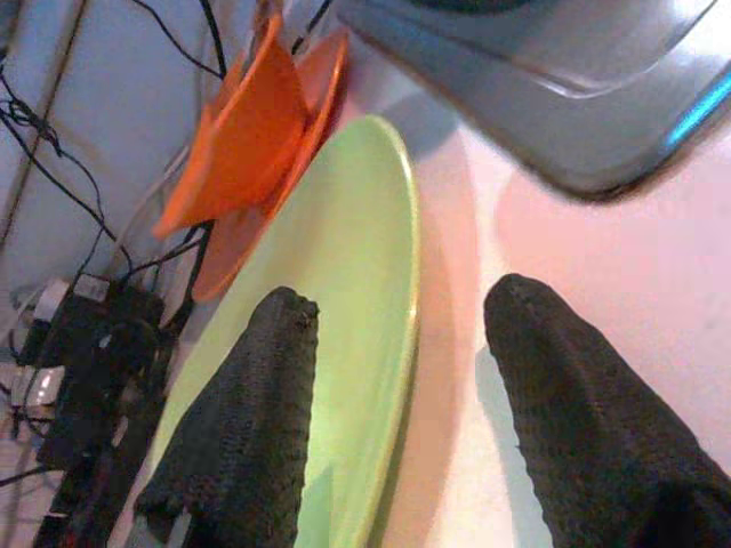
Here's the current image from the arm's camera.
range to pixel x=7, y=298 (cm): 59.5
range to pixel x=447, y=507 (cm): 10.4
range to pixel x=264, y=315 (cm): 9.2
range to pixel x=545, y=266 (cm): 10.8
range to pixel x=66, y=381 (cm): 49.6
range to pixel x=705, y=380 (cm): 7.1
